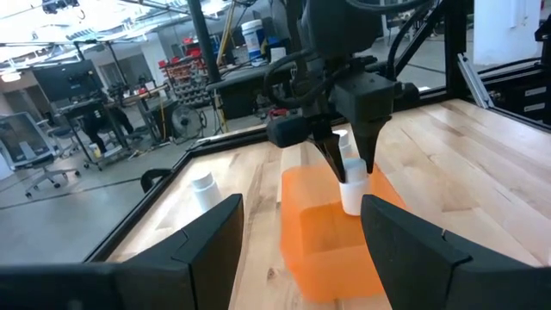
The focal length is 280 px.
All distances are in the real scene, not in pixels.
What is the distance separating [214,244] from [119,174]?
3822 millimetres

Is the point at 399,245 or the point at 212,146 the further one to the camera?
the point at 212,146

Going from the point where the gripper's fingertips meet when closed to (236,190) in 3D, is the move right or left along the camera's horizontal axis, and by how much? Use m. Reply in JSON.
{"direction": "left", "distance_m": 0.093}

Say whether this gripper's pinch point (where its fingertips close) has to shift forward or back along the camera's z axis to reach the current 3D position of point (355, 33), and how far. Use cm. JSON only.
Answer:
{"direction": "forward", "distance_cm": 12.9}

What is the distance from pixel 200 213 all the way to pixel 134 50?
439.2 centimetres

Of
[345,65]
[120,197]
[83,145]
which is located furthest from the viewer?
[83,145]

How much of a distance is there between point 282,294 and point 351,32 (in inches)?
10.79

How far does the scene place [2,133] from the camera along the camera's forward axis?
3558 mm

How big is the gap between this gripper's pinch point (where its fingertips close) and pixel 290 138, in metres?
0.212

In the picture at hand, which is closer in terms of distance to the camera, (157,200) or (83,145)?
(157,200)

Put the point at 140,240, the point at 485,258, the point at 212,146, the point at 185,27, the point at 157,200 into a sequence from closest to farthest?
the point at 485,258 < the point at 140,240 < the point at 157,200 < the point at 212,146 < the point at 185,27

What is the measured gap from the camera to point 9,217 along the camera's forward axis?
297.4cm

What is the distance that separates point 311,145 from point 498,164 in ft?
1.187

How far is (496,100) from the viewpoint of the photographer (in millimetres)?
690

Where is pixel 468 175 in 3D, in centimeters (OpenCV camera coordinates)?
(28.6, 2.6, 41.4)

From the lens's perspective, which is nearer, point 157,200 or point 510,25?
point 157,200

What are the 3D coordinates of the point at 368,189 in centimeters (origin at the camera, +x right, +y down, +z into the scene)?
(12.1, 4.2, 37.3)

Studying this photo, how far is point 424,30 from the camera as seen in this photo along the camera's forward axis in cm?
66.8

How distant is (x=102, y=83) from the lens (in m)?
3.696

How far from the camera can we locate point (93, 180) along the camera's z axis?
3.415 m

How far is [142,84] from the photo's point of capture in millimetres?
3962

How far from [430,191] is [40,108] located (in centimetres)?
490.0

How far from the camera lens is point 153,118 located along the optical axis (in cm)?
359.3

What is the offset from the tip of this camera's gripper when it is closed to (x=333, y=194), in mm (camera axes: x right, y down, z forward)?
(77, 38, 326)

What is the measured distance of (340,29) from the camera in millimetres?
237

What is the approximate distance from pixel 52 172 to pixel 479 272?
466.2 centimetres

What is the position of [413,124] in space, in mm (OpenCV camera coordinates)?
(311, -76, 635)
